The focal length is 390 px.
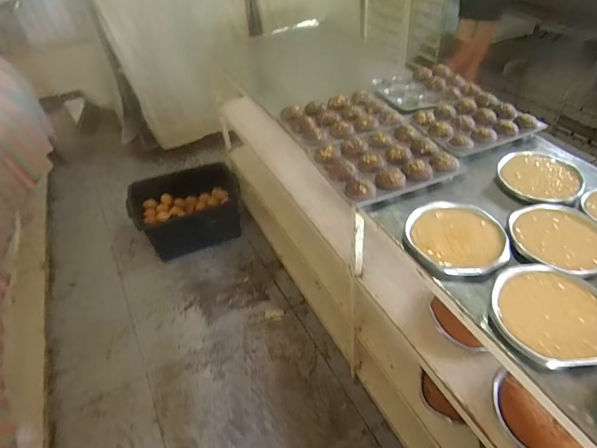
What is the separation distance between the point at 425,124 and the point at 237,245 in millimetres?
1220

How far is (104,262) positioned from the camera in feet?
6.65

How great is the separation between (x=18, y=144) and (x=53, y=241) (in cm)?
49.3

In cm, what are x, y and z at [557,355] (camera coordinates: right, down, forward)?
(41.0, 20.9, 57.0)

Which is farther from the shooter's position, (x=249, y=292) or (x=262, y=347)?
(x=249, y=292)

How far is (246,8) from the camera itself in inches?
93.70

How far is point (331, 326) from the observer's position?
5.134 feet

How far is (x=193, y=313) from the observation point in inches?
69.29

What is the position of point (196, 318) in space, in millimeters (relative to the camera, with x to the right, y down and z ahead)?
(-424, 402, 1738)

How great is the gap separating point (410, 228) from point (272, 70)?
1.44 meters

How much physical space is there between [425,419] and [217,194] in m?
1.58

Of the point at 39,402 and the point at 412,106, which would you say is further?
the point at 39,402

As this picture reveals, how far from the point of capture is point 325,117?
3.676ft

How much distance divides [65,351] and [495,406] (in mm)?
1625

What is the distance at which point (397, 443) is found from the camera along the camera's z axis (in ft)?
4.22

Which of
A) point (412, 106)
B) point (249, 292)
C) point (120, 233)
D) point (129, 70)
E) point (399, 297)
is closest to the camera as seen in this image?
point (399, 297)

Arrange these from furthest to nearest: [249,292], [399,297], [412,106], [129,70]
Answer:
1. [129,70]
2. [249,292]
3. [412,106]
4. [399,297]

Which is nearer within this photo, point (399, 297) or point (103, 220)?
point (399, 297)

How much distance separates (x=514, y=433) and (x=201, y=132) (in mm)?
2447

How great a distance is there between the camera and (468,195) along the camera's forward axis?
888mm

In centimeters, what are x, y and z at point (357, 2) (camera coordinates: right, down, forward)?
(39.4, -144.2, 250.3)

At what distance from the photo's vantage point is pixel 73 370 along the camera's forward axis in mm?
1624

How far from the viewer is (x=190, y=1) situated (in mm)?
2202
